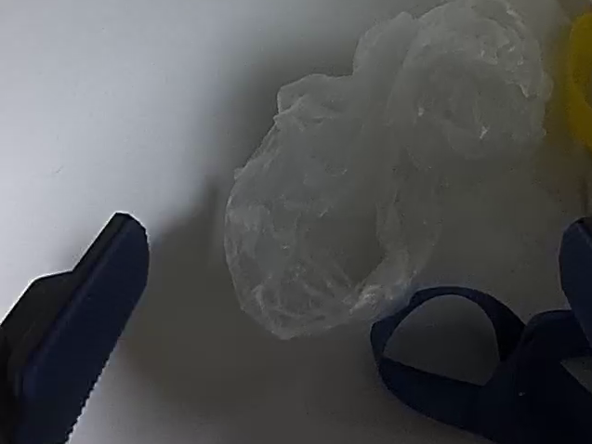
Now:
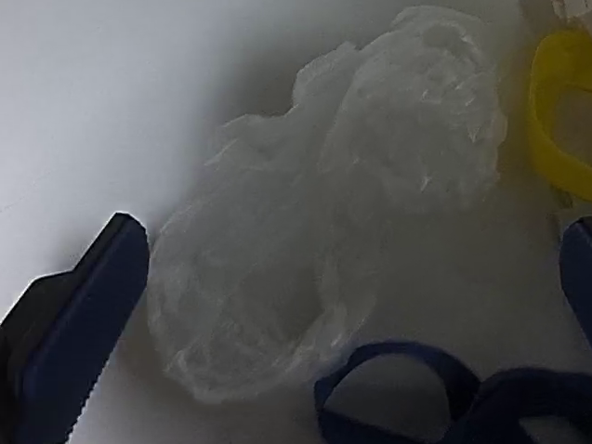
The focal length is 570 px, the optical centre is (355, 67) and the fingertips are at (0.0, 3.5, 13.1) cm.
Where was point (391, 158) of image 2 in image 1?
[452, 111]
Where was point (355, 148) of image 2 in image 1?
[419, 101]
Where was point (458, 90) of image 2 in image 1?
[510, 52]
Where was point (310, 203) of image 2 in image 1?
[375, 153]
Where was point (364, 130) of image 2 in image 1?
[427, 85]
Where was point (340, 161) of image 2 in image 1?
[405, 113]
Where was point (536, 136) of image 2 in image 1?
[575, 102]
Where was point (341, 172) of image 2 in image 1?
[405, 123]
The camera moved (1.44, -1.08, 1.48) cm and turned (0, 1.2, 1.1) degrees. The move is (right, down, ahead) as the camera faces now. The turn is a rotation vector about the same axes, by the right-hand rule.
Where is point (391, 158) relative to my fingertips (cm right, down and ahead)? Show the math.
Match in image 1: (452, 111)
Lens distortion: small
Without the rotation = (452, 111) rotated by (0, -1.2, -1.1) degrees = (441, 109)
Shift in x = 441 − 391 = 50 px
Pixels from centre = 441 − 355 = 86 px
Depth = (focal length × move right − pixels from centre × move ahead) ÷ shift = (570 × 1.44 − 86 × 1.48) ÷ 50 = (820.8 − 127.28) ÷ 50 = 693.52 ÷ 50 = 13.9 cm
Right of the camera = (x − centre x) × depth ÷ focal length = (391 − 355) × 13.9 ÷ 570 = 0.9 cm
Down from the camera = (y − centre y) × depth ÷ focal length = (158 − 67) × 13.9 ÷ 570 = 2.2 cm
Offset = (right, down, depth) − fingertips = (0.9, 2.2, 13.9) − (0.0, 3.5, 13.1) = (0.9, -1.3, 0.8) cm
Between the fingers? maybe
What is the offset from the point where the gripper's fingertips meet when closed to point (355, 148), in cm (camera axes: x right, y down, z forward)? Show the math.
Match in image 1: (419, 101)
Lens distortion: small
Without the rotation = (419, 101) rotated by (0, -1.2, -1.1) degrees = (408, 100)
Shift in x = 408 − 355 = 53 px
Pixels from centre = 408 − 355 = 53 px
Depth = (focal length × move right − pixels from centre × move ahead) ÷ shift = (570 × 1.44 − 53 × 1.48) ÷ 53 = (820.8 − 78.44) ÷ 53 = 742.36 ÷ 53 = 14.0 cm
Right of the camera = (x − centre x) × depth ÷ focal length = (355 − 355) × 14.0 ÷ 570 = 0.0 cm
Down from the camera = (y − centre y) × depth ÷ focal length = (148 − 67) × 14.0 ÷ 570 = 2.0 cm
Offset = (right, down, depth) − fingertips = (0.0, 2.0, 14.0) − (0.0, 3.5, 13.1) = (0.0, -1.5, 0.9) cm
Between the fingers? maybe
